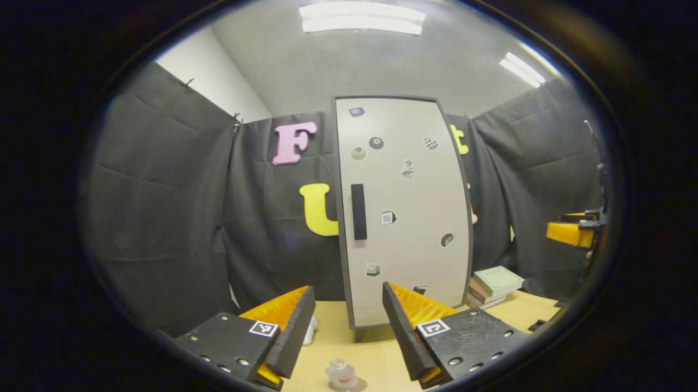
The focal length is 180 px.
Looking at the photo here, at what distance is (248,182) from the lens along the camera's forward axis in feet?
3.44

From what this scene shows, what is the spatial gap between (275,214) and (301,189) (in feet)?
0.78

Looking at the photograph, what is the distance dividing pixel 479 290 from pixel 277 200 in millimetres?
1247

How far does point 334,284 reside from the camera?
0.93 m

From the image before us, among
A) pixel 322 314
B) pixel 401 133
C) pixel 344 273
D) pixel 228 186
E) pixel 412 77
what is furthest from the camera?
pixel 412 77

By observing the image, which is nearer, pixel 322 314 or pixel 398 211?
pixel 398 211

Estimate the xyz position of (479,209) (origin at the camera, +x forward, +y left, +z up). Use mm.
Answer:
(983, -916, -101)

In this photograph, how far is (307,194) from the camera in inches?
40.91

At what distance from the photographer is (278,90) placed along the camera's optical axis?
7.154ft

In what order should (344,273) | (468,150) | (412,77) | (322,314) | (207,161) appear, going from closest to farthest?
(344,273) → (322,314) → (207,161) → (468,150) → (412,77)

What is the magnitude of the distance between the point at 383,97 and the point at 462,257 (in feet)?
2.13

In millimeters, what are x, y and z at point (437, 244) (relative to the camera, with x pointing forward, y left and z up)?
(422, -245, -150)

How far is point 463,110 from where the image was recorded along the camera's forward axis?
2.40 meters

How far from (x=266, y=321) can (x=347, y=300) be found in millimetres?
411

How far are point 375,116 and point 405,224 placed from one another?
392mm

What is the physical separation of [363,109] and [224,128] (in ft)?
3.87

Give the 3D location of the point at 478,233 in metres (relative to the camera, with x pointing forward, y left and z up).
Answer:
(0.931, -0.879, -0.287)

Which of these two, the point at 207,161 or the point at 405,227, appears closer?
the point at 405,227

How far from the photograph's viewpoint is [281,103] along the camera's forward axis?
8.335ft

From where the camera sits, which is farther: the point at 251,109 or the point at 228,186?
the point at 251,109

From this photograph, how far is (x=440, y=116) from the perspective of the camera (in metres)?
0.51

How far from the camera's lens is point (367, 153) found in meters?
0.48

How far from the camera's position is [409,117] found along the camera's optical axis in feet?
1.67
